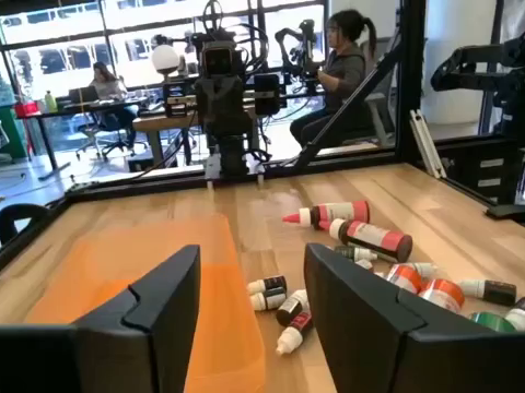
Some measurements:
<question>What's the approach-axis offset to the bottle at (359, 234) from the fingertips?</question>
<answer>approximately 0.297 m</answer>
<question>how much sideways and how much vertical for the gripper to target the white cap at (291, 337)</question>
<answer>0.050 m right / 0.163 m down</answer>
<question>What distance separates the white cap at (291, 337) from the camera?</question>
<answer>approximately 0.308 m</answer>
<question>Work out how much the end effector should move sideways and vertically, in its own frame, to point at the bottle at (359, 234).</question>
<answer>0.156 m right / 0.131 m down</answer>
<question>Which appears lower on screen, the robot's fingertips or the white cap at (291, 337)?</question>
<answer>the white cap at (291, 337)</answer>
